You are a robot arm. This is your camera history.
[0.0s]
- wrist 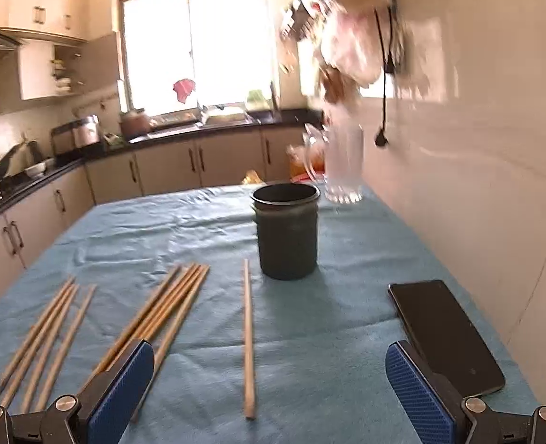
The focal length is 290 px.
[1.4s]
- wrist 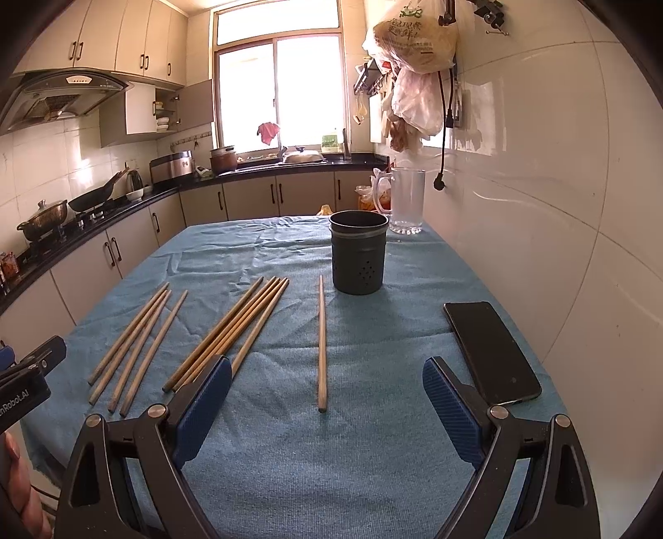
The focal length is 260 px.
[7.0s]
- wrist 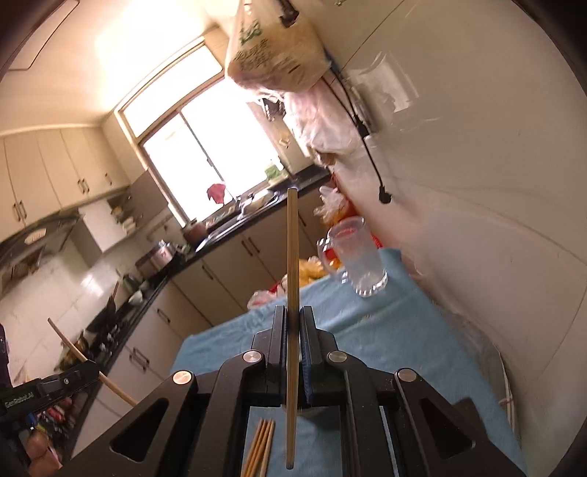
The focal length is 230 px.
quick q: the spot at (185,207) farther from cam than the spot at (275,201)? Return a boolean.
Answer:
True
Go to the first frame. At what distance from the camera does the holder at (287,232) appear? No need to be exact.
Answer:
32 cm
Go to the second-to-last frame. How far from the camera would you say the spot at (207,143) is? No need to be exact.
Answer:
178 cm
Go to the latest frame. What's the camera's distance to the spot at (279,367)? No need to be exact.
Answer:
8 cm
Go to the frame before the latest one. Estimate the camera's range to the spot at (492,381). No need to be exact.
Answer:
20 cm
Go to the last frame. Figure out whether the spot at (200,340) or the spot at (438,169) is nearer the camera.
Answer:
The spot at (438,169)
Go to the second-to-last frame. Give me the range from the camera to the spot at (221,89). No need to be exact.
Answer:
160 cm
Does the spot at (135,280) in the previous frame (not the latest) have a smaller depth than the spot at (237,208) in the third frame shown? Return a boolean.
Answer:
True
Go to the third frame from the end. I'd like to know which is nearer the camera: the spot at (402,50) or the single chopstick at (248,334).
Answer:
The single chopstick at (248,334)
